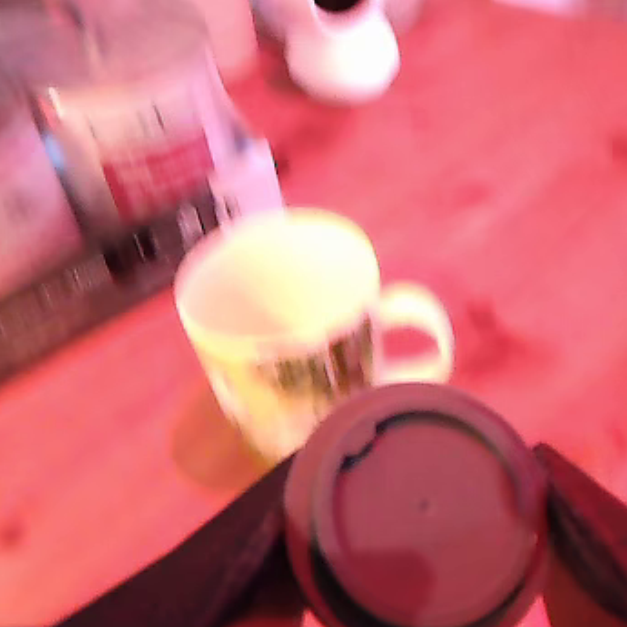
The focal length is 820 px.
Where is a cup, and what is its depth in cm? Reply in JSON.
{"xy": [284, 309], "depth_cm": 38.7}
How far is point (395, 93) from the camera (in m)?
0.61
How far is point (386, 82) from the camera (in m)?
0.62
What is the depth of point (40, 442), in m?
0.39
